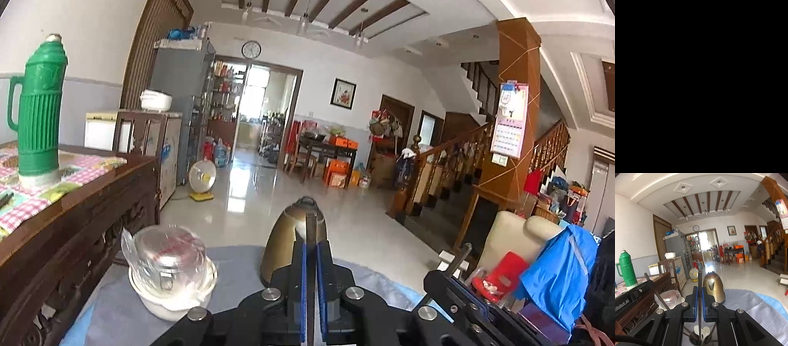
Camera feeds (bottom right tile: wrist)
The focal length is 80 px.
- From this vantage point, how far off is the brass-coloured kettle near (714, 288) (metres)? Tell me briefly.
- About 0.48 m.
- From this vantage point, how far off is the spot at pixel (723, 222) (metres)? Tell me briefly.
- It's roughly 4.24 m from the lens.
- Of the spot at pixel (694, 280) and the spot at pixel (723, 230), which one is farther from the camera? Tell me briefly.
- The farther one is the spot at pixel (723, 230).
